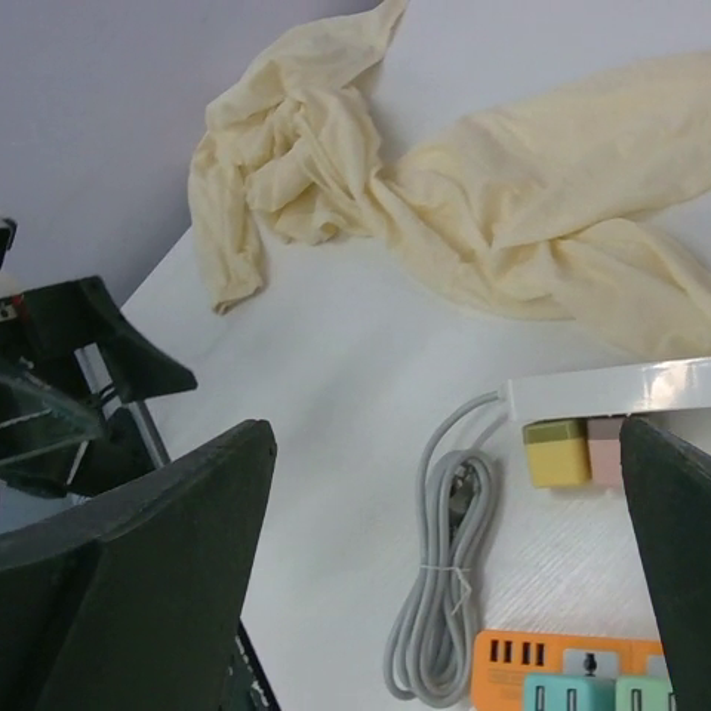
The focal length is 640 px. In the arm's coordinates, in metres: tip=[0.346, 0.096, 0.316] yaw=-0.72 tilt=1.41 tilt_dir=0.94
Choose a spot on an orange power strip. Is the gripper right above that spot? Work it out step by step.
Orange power strip: at (511, 652)
Going straight down, the gripper lands at: (689, 600)
Error right in the picture ≈ -0.106 m
Error up in the picture ≈ -0.028 m
Picture right, in the arm's axes = (cos(yaw), sin(yaw)) = (cos(-0.72), sin(-0.72)) = (0.752, -0.659)
Picture up, in the arm's axes = (-sin(yaw), cos(yaw)) = (0.659, 0.752)
Move = error right × picture right + error up × picture up = -0.106 × (0.752, -0.659) + (-0.028) × (0.659, 0.752) = (-0.098, 0.049) m
New position = tip + move = (0.346, 0.096) + (-0.098, 0.049) = (0.248, 0.145) m
Length of the move = √((-0.098)² + 0.049²) = 0.110 m
Lined up (within 0.02 m)? 0.110 ≥ 0.02, so no
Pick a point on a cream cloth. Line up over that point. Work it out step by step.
Cream cloth: at (498, 206)
Going straight down, the gripper lands at: (689, 600)
Error right in the picture ≈ -0.095 m
Error up in the picture ≈ 0.318 m
Picture right, in the arm's axes = (cos(yaw), sin(yaw)) = (cos(-0.72), sin(-0.72)) = (0.752, -0.659)
Picture up, in the arm's axes = (-sin(yaw), cos(yaw)) = (0.659, 0.752)
Move = error right × picture right + error up × picture up = -0.095 × (0.752, -0.659) + 0.318 × (0.659, 0.752) = (0.138, 0.302) m
New position = tip + move = (0.346, 0.096) + (0.138, 0.302) = (0.484, 0.398) m
Length of the move = √(0.138² + 0.302²) = 0.332 m
Lined up already (within 0.02 m)? 0.332 ≥ 0.02, so no
